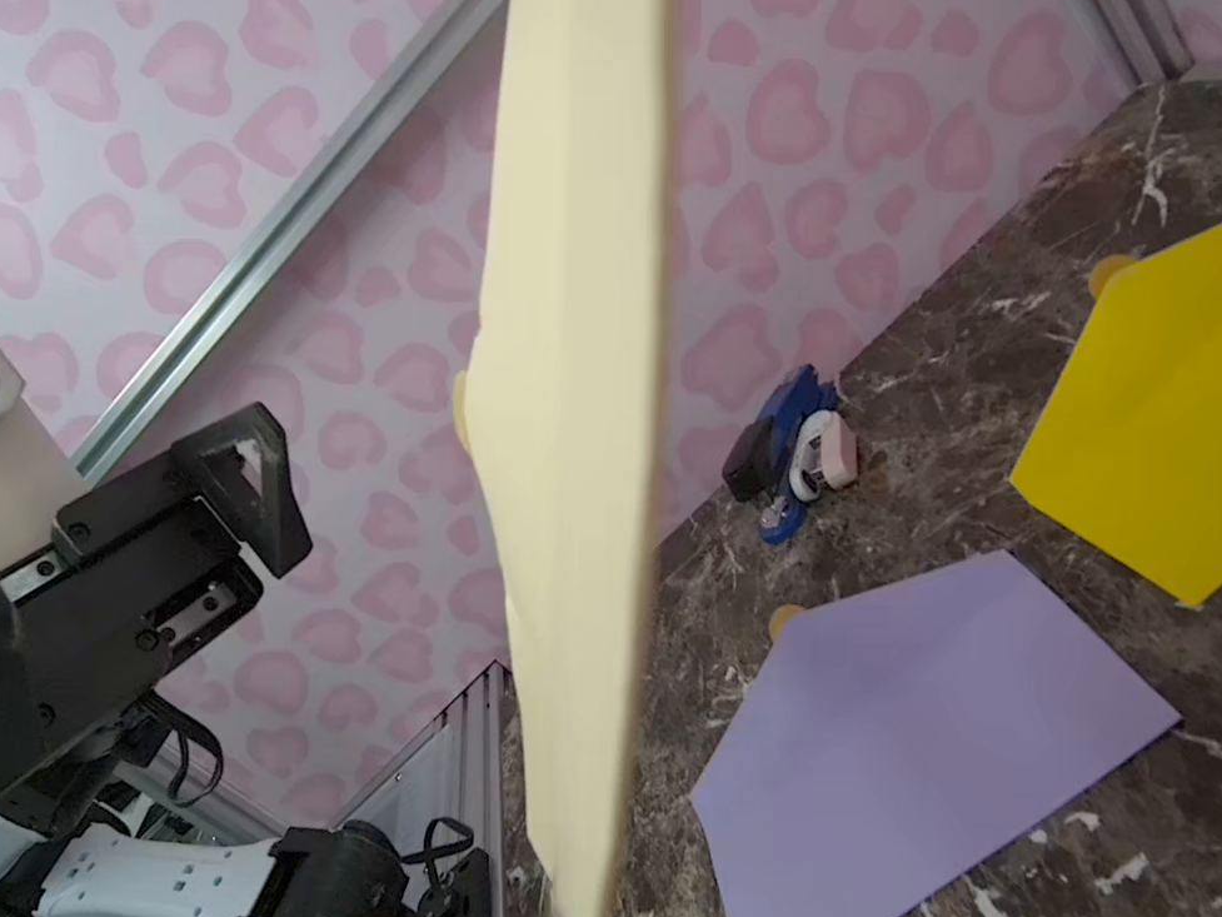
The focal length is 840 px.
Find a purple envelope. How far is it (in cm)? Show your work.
Location: (943, 706)
Edges: (713, 859), (1073, 614)
Size in the image = √((1073 − 713)² + (859 − 614)²) = 435 px
True size ≈ 21.8 cm
Depth = focal length × true size ÷ size in the image = 840 × 21.8 ÷ 435 = 42.1 cm
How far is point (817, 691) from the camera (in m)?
0.457
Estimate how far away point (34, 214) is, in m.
0.649
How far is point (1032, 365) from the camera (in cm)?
52.7
